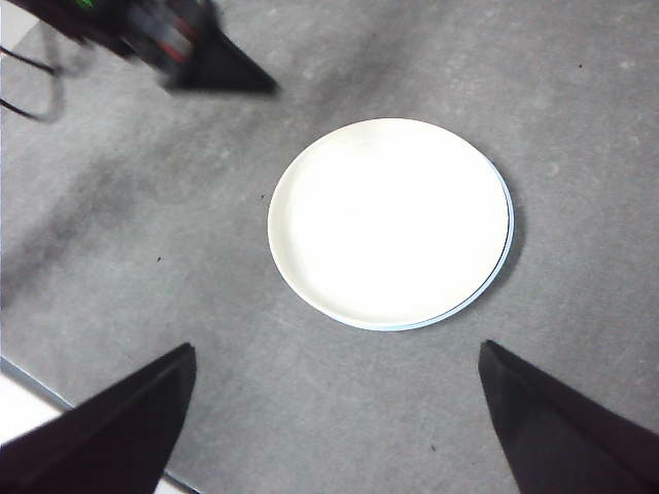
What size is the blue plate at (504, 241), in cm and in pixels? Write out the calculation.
Real span ≈ 20.2 cm
Edges: (334, 320), (445, 130)
Span in the image = √((445 − 334)² + (320 − 130)²) = 220 px
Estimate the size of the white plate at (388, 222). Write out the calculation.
Real span ≈ 20.0 cm
Edges: (323, 313), (456, 135)
Span in the image = √((456 − 323)² + (313 − 135)²) = 222 px
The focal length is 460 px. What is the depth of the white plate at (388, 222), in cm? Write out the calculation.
Distance = focal length × real span ÷ span in the image = 460 × 20.0 ÷ 222 = 41.4 cm
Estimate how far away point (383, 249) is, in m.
0.412
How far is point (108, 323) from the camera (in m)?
0.449
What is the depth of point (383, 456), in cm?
34.0
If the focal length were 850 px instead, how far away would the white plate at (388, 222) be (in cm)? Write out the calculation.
Distance = focal length × real span ÷ span in the image = 850 × 20.0 ÷ 222 = 76.6 cm
